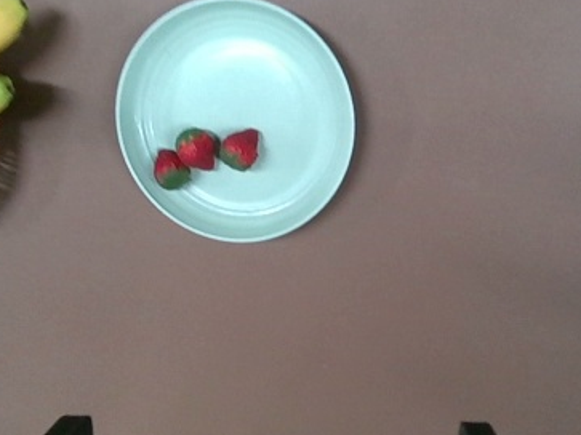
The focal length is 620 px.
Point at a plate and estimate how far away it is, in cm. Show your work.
Location: (280, 56)
Endpoints: (116, 119), (356, 119)
Apparent size = 356 - 116 = 240 px
Real size: about 20.1 cm
Distance from the camera = focal length * real size / apparent size = 620 * 20.1 / 240 = 51.9 cm
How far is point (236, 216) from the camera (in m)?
0.540
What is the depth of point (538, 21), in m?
0.468
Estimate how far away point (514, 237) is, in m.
0.518
